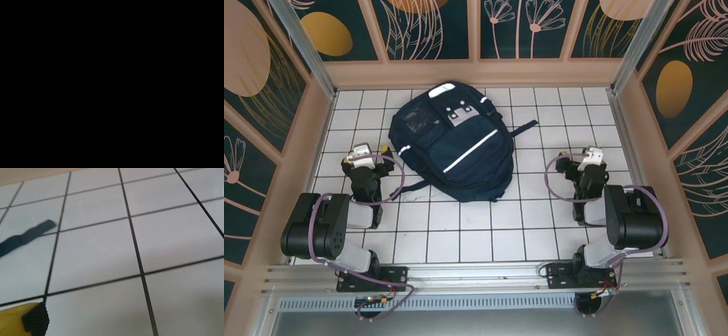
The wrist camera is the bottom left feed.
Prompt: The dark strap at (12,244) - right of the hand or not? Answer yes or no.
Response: No.

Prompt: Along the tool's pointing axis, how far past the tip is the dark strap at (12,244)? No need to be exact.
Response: 6 inches.

